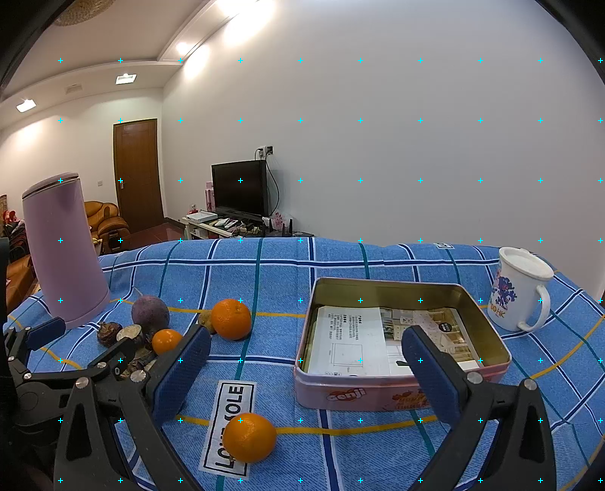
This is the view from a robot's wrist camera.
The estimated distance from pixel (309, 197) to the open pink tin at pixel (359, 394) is 156.1 centimetres.
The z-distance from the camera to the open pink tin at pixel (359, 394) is 15.5 centimetres.
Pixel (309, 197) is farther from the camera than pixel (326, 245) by 125.8 centimetres.
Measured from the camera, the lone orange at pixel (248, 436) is 11.9 centimetres away.
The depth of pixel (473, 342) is 21.3 centimetres.
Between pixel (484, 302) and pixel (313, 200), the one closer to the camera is pixel (484, 302).
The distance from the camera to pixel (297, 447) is 13.3 centimetres.
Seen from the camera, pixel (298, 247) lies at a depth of 35.4 centimetres.
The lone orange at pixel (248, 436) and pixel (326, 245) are 28.4 centimetres apart.
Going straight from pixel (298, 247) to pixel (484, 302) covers 32.2 centimetres.
